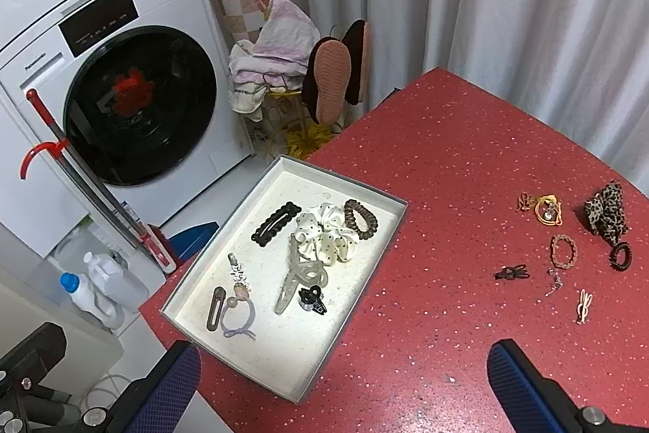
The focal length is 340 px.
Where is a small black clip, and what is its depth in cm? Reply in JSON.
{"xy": [510, 272], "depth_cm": 43.3}
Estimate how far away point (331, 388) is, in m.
0.373
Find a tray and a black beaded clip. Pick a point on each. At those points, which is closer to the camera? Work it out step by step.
Tray: pixel (291, 347), depth ≈ 39.6 cm
Black beaded clip: pixel (279, 220), depth ≈ 47.8 cm
Comparison: 39.6 < 47.8
Answer: tray
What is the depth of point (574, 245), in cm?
44.3
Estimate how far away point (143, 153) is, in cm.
89.3
